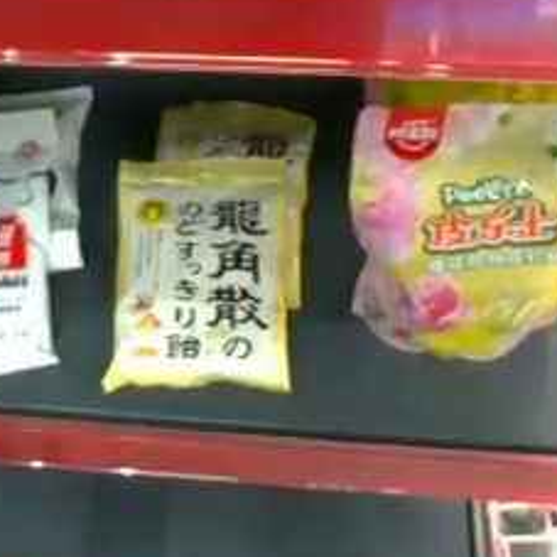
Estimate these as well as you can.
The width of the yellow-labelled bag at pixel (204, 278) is twelve centimetres.
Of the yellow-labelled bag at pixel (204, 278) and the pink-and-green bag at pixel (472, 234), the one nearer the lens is the pink-and-green bag.
